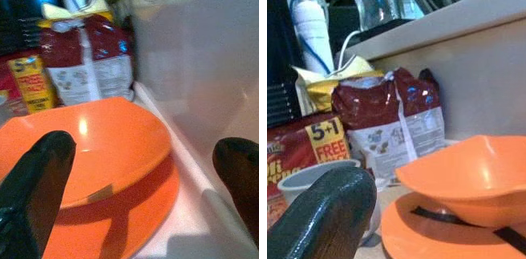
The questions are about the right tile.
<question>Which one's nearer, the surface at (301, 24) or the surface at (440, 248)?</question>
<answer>The surface at (440, 248)</answer>
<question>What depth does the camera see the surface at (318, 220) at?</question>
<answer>7.0cm</answer>
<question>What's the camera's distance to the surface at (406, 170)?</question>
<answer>33.7cm</answer>
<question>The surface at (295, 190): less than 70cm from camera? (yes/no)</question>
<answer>Yes</answer>
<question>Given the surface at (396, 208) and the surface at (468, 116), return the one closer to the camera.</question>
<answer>The surface at (396, 208)</answer>
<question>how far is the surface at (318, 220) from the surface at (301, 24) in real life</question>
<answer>66.4cm</answer>
